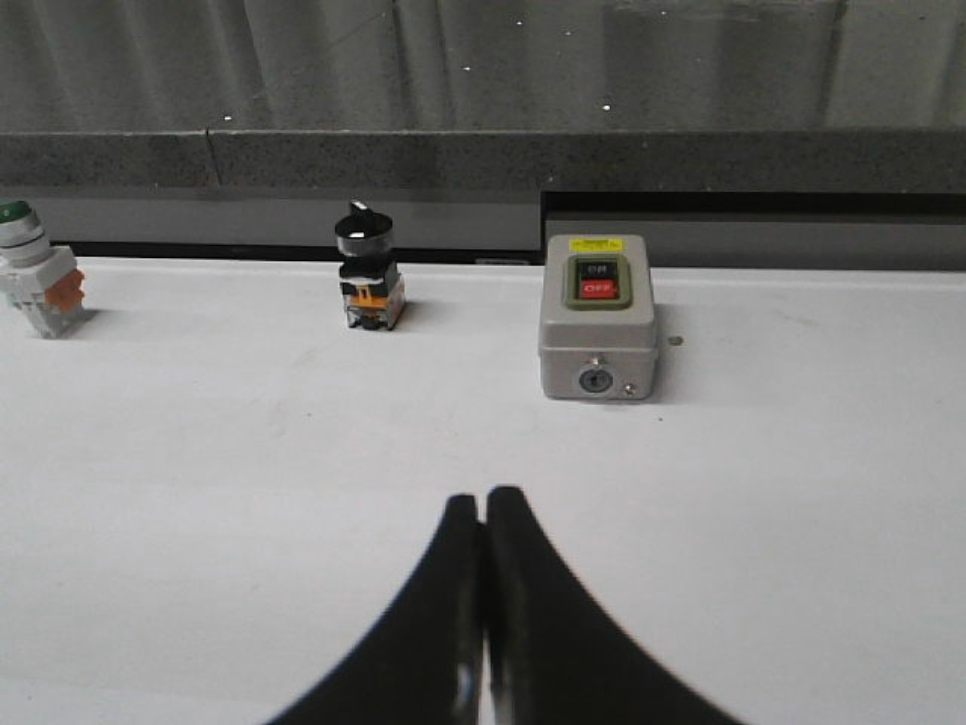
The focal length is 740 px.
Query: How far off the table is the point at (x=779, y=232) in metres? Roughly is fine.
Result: The point at (x=779, y=232) is 0.02 m above the table.
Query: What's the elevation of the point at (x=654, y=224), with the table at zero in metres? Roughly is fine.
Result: The point at (x=654, y=224) is 0.03 m above the table.
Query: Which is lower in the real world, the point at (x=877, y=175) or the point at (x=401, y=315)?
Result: Of the point at (x=877, y=175) and the point at (x=401, y=315), the point at (x=401, y=315) is lower.
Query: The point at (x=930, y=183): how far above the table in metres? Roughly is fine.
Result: Relative to the table, the height of the point at (x=930, y=183) is 0.06 m.
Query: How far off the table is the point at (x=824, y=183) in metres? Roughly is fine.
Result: The point at (x=824, y=183) is 0.06 m above the table.
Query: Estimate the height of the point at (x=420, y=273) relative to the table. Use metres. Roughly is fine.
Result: Relative to the table, the height of the point at (x=420, y=273) is 0.00 m.
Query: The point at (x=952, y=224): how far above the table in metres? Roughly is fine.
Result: Measured up from the table, the point at (x=952, y=224) is at 0.03 m.
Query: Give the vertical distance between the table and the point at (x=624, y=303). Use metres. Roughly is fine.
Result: The point at (x=624, y=303) is 0.05 m above the table.
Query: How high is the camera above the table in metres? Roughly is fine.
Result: The lens's height over the table is 0.24 m.
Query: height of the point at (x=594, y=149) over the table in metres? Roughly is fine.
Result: Measured up from the table, the point at (x=594, y=149) is at 0.09 m.
